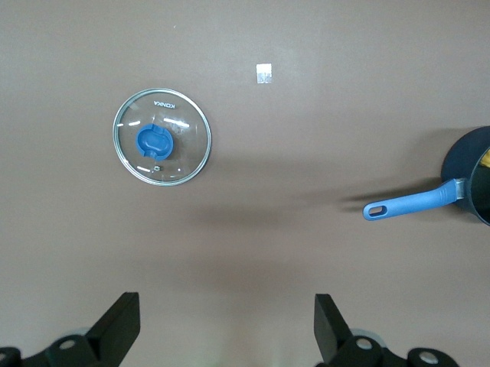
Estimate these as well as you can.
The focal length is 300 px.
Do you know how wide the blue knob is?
6.4 cm.

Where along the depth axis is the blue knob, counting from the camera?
49.5 cm.

